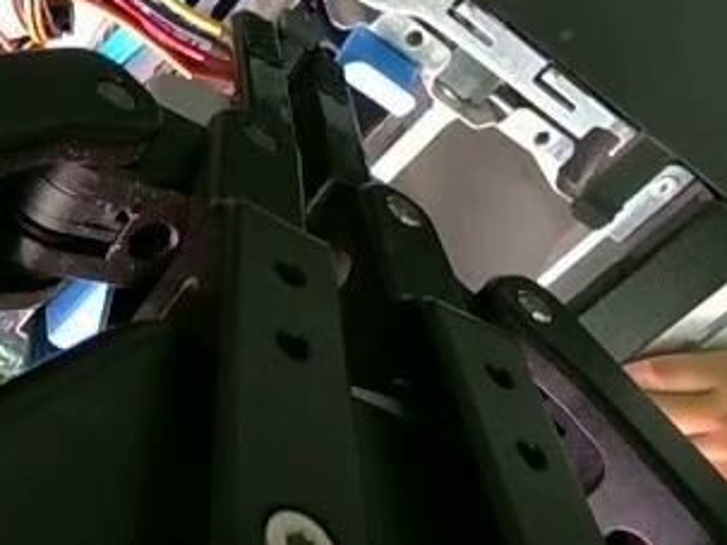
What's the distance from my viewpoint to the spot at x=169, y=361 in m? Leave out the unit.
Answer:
0.086
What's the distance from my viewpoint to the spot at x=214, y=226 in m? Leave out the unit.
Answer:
0.098
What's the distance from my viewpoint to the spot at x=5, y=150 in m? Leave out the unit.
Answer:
0.092
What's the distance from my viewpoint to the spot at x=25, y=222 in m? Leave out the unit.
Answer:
0.106
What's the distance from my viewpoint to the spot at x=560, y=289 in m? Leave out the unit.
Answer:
0.213
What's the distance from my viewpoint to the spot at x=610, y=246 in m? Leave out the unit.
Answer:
0.208
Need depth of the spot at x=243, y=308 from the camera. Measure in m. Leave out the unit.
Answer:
0.085
